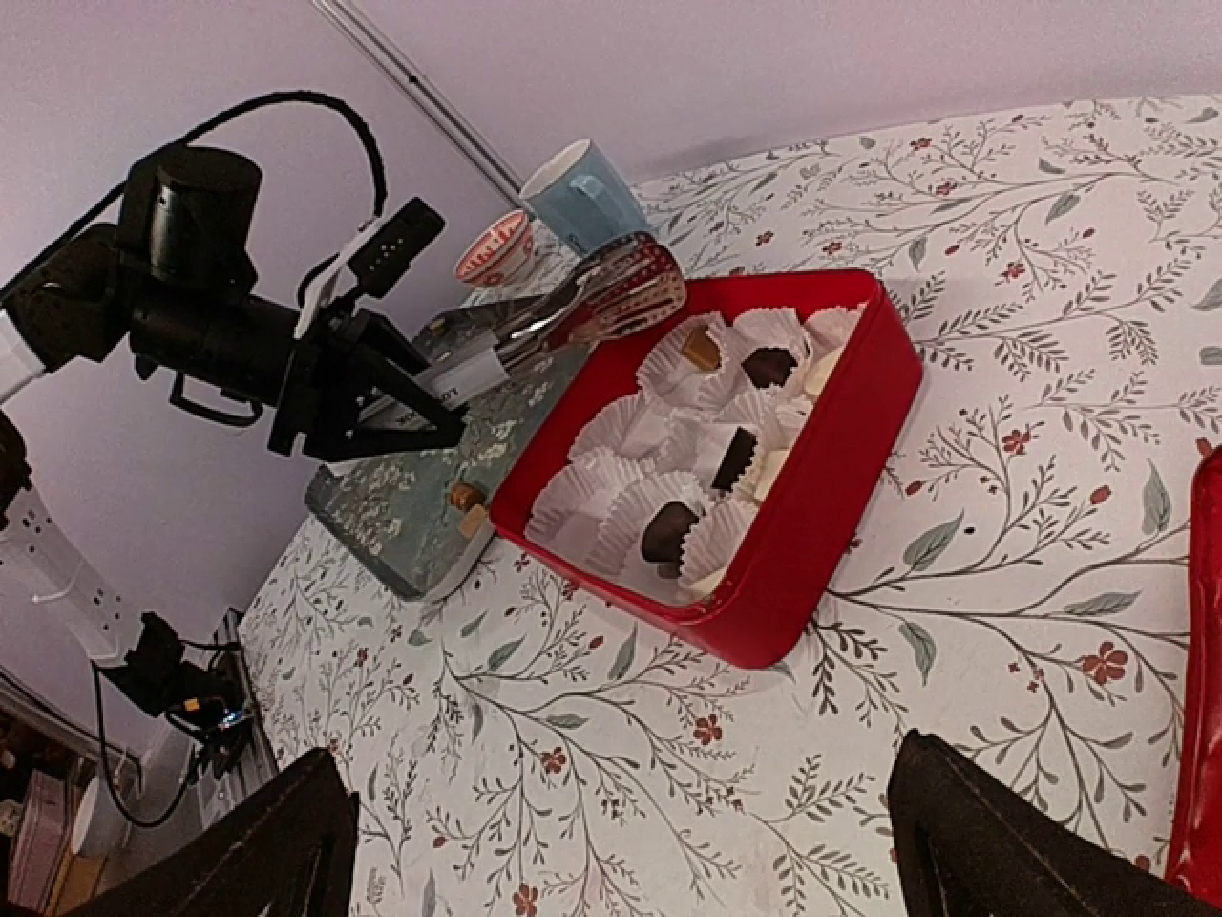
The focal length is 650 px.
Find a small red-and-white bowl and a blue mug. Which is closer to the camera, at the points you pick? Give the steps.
Small red-and-white bowl: pixel (499, 258), depth ≈ 71.0 cm
Blue mug: pixel (579, 195), depth ≈ 51.6 cm
Comparison: 51.6 < 71.0
Answer: blue mug
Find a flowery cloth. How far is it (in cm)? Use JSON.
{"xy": [548, 759], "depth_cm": 30.2}
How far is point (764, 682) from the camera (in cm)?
25.8
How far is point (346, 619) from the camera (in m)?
0.527
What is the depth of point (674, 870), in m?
0.226
